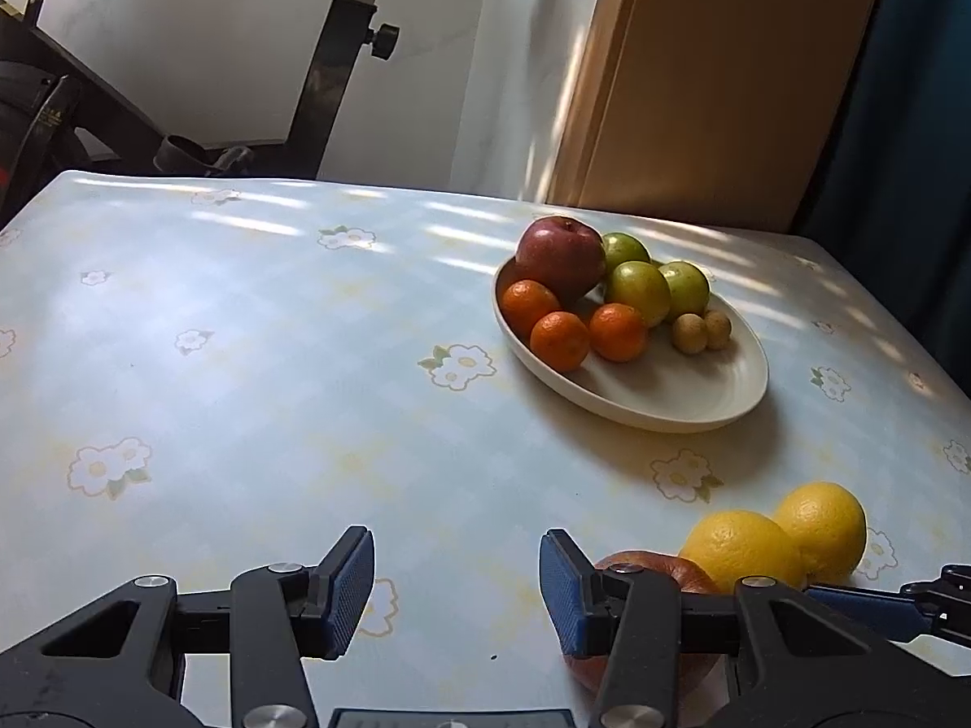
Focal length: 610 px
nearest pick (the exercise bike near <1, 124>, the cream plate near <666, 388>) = the cream plate
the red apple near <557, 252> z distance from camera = 38.1 cm
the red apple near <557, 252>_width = 6.0 cm
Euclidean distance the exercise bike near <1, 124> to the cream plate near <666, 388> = 95.8 cm
